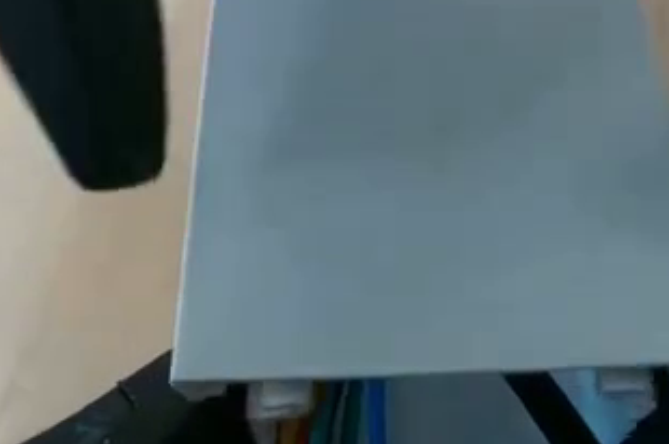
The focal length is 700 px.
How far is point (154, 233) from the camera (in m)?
0.16
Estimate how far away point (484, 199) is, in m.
0.08
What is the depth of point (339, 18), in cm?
9.8
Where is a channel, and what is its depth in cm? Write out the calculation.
Location: (428, 95)
Opposite edges: (203, 99), (663, 88)
Apparent span = sqrt((663 - 203)^2 + (99 - 88)^2) = 460 px
Physical span ≈ 5.8 cm
Depth = focal length * physical span / apparent span = 700 * 5.8 / 460 = 8.8 cm
